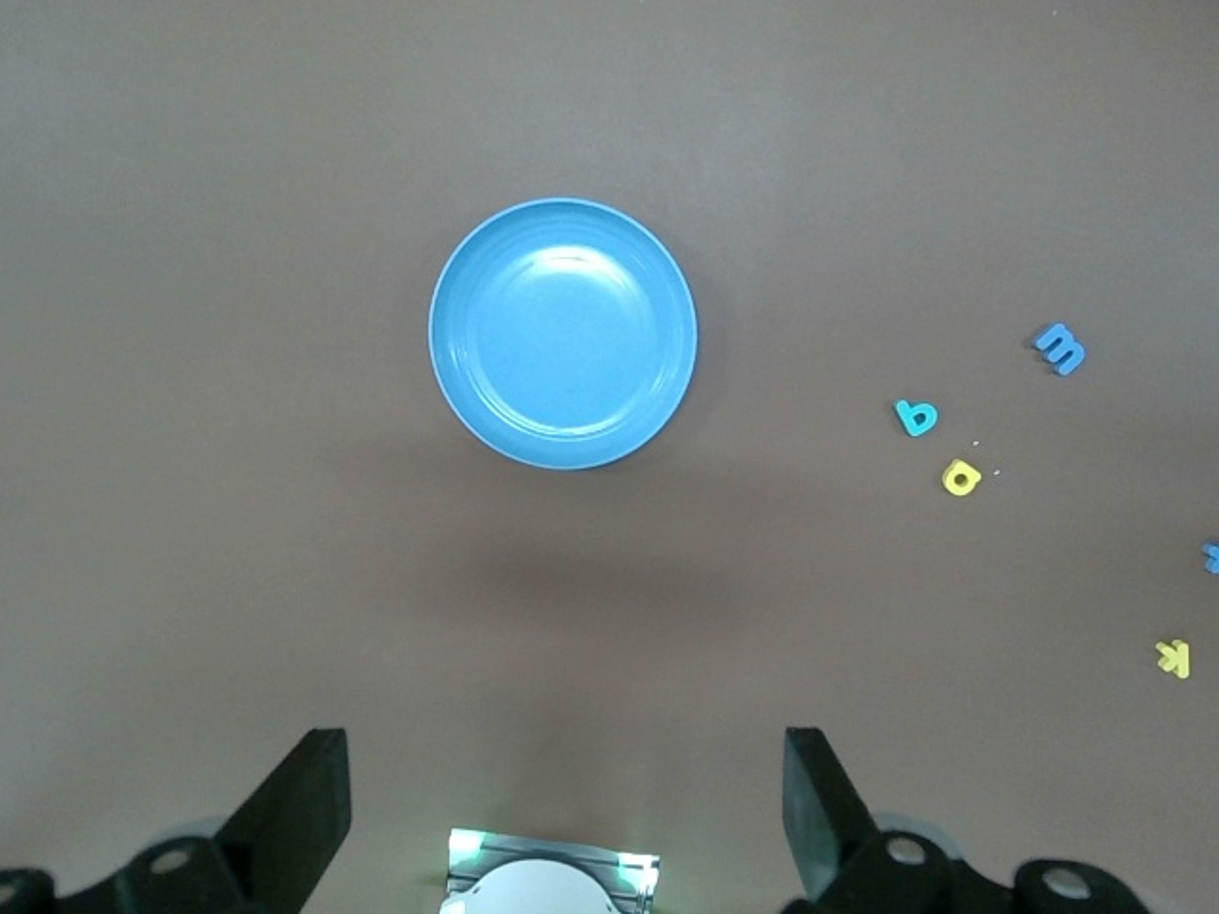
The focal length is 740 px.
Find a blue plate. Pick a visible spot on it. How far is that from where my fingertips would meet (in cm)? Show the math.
Where the fingertips would meet: pixel (569, 744), depth: about 16.4 cm
Blue plate: pixel (564, 328), depth: about 56.1 cm
Forward = object depth - fingertip depth = 56.1 - 16.4 = 39.7 cm
Right of the fingertips: about -2.8 cm
Down from the fingertips: about -16.6 cm
Total distance = sqrt(forward^2 + right^2 + down^2) = sqrt(39.7^2 + (-2.8)^2 + (-16.6)^2) = 43.1 cm
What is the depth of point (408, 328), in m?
0.57
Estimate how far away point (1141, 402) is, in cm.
56.9
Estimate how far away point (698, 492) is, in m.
0.59
